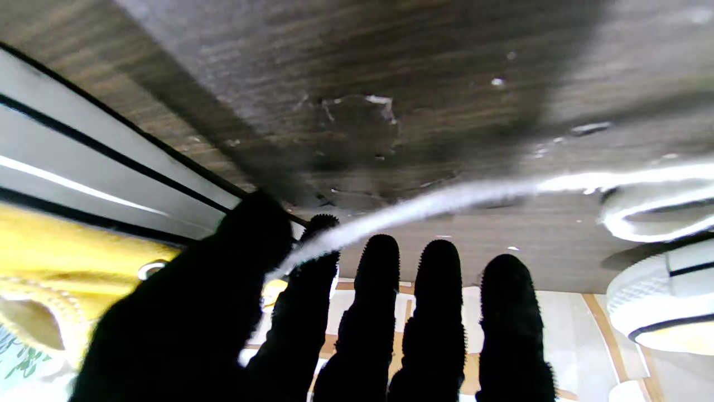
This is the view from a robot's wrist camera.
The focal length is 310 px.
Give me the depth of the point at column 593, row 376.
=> Its depth is about 28.8 cm.
